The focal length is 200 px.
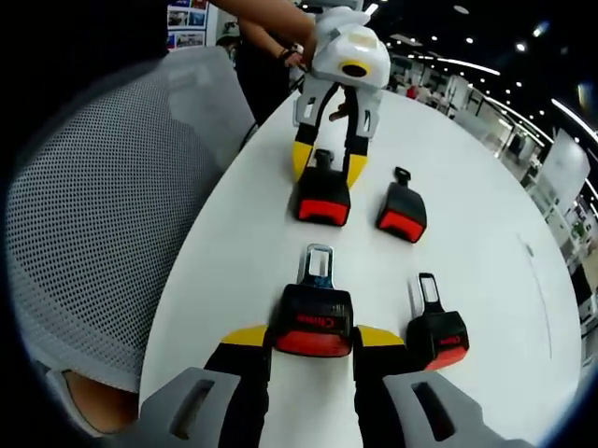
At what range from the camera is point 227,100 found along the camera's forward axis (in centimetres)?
27.6

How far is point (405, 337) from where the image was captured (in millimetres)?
133

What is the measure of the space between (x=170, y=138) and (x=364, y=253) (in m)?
0.270

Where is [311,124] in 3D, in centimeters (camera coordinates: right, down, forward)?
(0.6, -11.8, 19.6)

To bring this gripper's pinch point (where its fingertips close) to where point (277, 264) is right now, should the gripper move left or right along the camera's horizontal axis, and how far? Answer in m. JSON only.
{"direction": "left", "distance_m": 0.029}

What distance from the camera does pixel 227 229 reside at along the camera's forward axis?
0.184 m

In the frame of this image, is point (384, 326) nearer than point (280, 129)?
Yes

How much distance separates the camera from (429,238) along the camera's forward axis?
207 mm

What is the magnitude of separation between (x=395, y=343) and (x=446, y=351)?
69mm

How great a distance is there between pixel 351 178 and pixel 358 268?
10.6cm

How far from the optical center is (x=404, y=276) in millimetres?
171

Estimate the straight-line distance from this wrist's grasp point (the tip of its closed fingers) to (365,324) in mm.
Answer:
47

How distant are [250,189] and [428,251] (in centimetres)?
21.8

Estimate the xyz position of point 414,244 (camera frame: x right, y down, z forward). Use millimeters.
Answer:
(121, 14, 198)

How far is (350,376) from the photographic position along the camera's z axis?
11.3cm

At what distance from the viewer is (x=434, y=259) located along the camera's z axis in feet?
0.617

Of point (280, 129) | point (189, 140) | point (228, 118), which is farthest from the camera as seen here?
point (280, 129)

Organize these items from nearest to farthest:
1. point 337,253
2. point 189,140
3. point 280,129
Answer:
point 337,253 < point 189,140 < point 280,129

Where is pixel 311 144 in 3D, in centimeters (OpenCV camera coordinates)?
(0.6, -9.7, 20.4)

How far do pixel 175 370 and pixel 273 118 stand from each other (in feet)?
1.515

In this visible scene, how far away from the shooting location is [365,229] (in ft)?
0.669

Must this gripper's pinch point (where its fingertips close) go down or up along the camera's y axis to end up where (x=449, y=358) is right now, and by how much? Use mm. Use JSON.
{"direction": "down", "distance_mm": 33}

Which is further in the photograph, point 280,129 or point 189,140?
point 280,129

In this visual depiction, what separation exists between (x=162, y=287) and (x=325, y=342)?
0.549 feet

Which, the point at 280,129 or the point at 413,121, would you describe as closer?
the point at 280,129

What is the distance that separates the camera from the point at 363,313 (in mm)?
146

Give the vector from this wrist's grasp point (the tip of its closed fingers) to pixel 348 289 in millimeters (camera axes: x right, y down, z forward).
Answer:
(31, -13, 33)
